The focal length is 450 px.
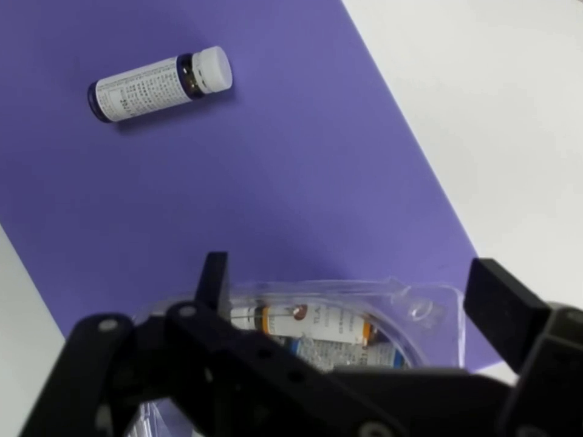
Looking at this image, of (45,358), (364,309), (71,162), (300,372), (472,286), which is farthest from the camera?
(45,358)

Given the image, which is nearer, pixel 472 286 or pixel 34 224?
pixel 472 286

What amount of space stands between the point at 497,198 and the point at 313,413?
0.19 meters

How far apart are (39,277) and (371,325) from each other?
226mm

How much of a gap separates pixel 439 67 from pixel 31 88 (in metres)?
0.24

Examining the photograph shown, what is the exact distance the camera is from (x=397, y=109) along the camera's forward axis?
23.4 cm

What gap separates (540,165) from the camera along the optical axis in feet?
0.74

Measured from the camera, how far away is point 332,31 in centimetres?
23.4

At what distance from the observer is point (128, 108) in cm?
24.2

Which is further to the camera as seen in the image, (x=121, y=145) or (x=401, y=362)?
(x=121, y=145)

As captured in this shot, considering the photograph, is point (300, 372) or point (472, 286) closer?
point (300, 372)

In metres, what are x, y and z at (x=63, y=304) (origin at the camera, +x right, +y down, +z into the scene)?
(-0.157, 0.060, 0.299)

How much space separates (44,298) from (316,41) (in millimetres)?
247

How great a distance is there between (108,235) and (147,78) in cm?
10.7

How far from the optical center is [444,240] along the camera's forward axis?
0.788ft

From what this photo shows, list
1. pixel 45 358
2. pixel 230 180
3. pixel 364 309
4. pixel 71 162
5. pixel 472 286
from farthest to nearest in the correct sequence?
pixel 45 358 > pixel 71 162 > pixel 230 180 > pixel 364 309 > pixel 472 286

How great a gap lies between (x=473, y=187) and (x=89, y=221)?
0.23 m

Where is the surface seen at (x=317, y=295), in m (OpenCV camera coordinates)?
(0.014, 0.041, 0.238)

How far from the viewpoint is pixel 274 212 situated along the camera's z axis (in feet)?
0.84

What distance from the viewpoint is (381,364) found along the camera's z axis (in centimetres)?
23.4

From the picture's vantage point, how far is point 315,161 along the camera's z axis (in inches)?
9.74

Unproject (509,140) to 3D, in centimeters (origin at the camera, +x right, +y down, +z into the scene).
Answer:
(10.7, -3.8, 22.6)

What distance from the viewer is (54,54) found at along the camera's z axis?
269 millimetres
